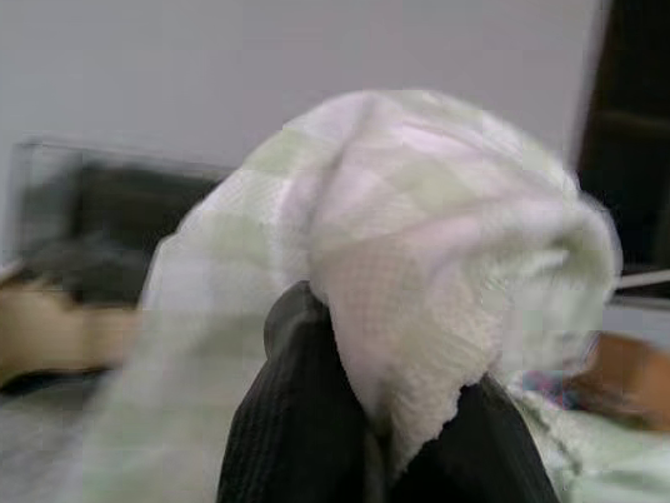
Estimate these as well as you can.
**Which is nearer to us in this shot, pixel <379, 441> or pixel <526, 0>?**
Pixel <379, 441>

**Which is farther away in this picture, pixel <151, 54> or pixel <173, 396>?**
Pixel <151, 54>

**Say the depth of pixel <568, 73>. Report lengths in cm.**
98.1 cm

